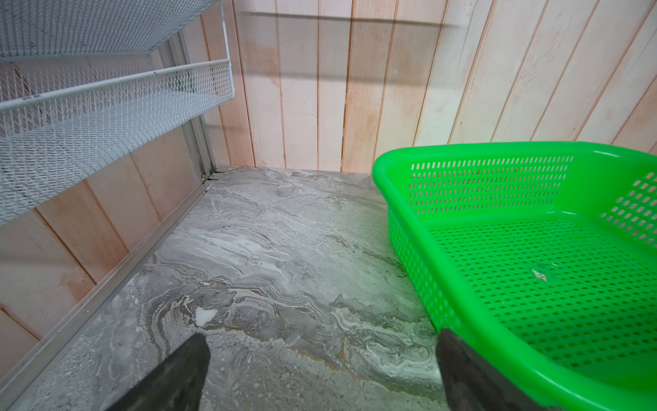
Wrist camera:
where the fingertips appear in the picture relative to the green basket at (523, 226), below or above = below
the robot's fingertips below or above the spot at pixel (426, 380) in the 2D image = above
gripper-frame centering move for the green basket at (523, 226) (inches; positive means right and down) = 11.3, 3.1
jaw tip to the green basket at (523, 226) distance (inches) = 14.5
